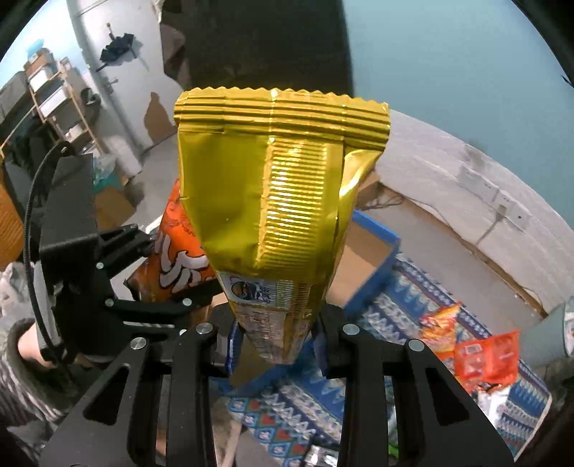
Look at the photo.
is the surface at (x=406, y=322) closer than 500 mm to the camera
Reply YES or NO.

YES.

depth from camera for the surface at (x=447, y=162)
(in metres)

Around 0.606 m.

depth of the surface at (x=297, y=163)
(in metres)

Around 0.043 m.

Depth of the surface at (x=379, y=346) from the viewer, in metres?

Around 0.062 m.

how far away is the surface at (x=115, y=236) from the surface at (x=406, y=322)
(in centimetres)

Around 42.1 cm.

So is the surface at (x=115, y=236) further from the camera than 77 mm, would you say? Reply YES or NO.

YES.

